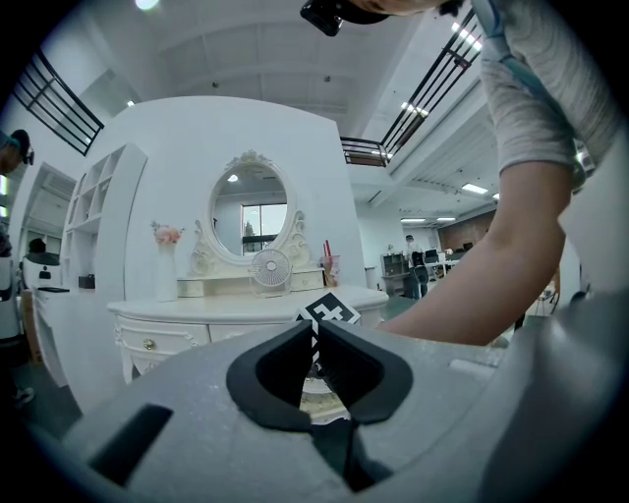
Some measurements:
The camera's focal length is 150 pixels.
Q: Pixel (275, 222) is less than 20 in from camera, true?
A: no
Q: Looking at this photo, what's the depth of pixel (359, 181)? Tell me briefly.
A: About 106.9 in from the camera.
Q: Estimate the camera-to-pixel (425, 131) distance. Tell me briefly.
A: The camera is 65.1 in from pixel (425, 131).
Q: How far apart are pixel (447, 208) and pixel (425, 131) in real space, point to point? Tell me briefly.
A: My estimate is 165.5 in.
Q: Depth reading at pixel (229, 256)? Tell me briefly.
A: 27.9 in or so.
